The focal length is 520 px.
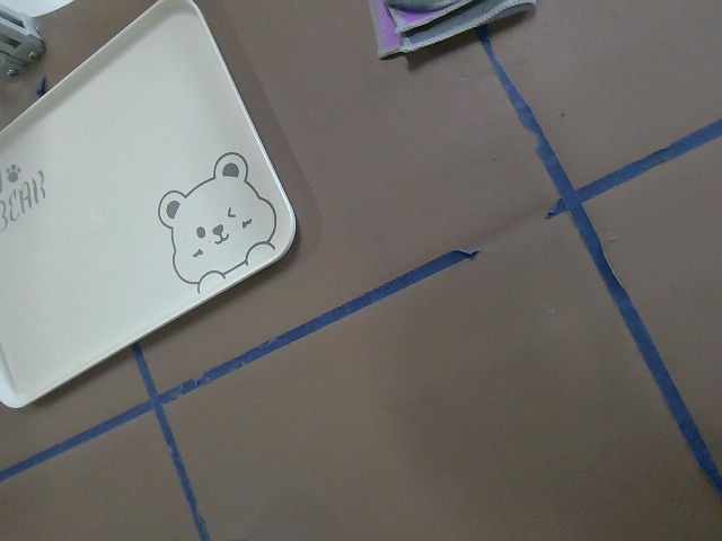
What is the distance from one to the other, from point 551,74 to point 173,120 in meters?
0.325

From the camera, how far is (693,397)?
33.7 centimetres

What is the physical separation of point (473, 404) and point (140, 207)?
345 millimetres

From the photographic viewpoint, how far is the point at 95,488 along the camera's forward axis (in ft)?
1.646

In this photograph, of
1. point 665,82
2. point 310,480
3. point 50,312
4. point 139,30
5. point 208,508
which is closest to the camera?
point 665,82

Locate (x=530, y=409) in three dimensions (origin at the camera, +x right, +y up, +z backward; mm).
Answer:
(120, -100, -371)

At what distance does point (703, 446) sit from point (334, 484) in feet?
0.864

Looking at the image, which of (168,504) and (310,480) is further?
(168,504)

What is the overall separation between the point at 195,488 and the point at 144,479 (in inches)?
2.21

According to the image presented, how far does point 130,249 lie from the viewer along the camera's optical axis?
49.1 centimetres

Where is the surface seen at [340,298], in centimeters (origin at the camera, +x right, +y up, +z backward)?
(-1.8, -2.4, -42.1)

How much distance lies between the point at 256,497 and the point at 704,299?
0.372 metres

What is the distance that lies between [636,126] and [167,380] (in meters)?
0.432

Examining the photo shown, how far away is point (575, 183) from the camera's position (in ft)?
1.194

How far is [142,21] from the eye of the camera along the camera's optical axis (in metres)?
0.486

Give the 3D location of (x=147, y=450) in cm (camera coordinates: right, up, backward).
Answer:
(-19.9, -16.8, -48.2)

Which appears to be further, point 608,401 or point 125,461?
point 125,461

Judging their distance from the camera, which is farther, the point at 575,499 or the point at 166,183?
the point at 166,183

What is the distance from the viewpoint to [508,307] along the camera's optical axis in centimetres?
37.7

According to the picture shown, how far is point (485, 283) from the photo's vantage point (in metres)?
0.383

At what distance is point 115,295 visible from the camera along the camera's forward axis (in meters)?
0.496

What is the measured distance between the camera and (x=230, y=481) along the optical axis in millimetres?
452

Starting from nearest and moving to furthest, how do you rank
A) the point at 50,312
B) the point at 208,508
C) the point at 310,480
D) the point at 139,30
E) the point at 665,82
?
the point at 665,82
the point at 310,480
the point at 208,508
the point at 139,30
the point at 50,312
